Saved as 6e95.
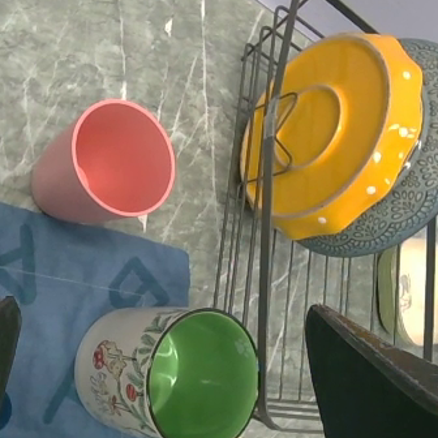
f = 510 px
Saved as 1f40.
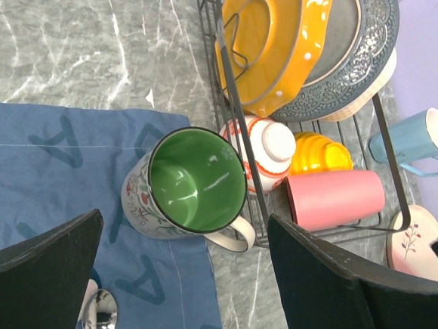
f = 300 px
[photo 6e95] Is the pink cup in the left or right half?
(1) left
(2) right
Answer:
1
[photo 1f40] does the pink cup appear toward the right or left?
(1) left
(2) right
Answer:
2
